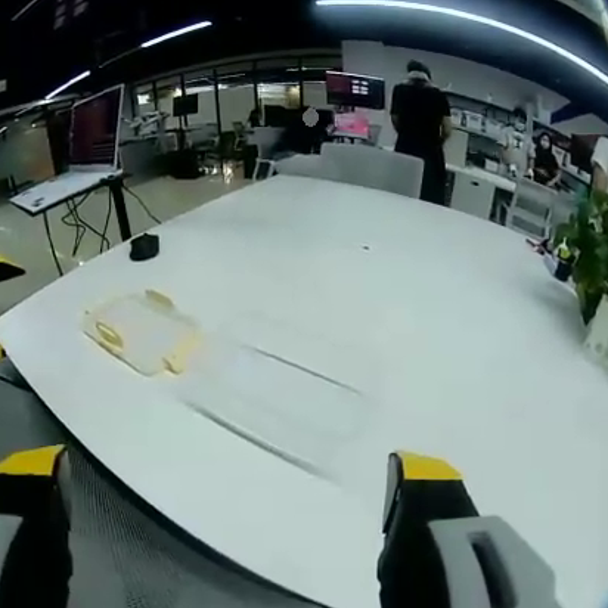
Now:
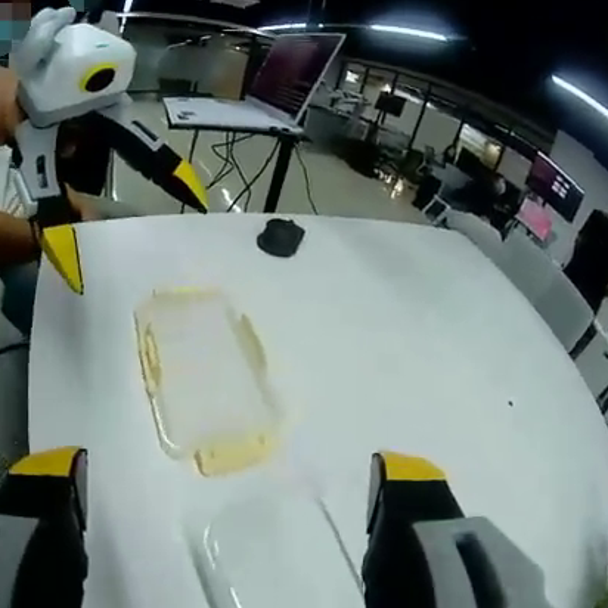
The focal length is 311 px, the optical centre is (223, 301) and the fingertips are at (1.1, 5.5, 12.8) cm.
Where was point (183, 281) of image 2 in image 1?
[95, 302]
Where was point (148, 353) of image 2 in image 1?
[106, 336]
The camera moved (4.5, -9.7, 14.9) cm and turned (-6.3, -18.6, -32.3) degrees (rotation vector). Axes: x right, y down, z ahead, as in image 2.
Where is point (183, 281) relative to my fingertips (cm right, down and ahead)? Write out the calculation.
In image 1: (95, 302)
Lens distortion: too large to triangulate
Depth ≈ 37.3 cm
Right of the camera = (x - centre x) × depth / focal length = (183 - 223) × 37.3 / 311 = -4.8 cm
Down from the camera = (y - centre y) × depth / focal length = (281 - 301) × 37.3 / 311 = -2.4 cm
From the fingertips = (right, down, depth) - fingertips = (-4.8, -2.4, 37.3) - (1.1, 5.5, 12.8) = (-5.9, -7.9, 24.5) cm
Is that point where the fingertips would close? no
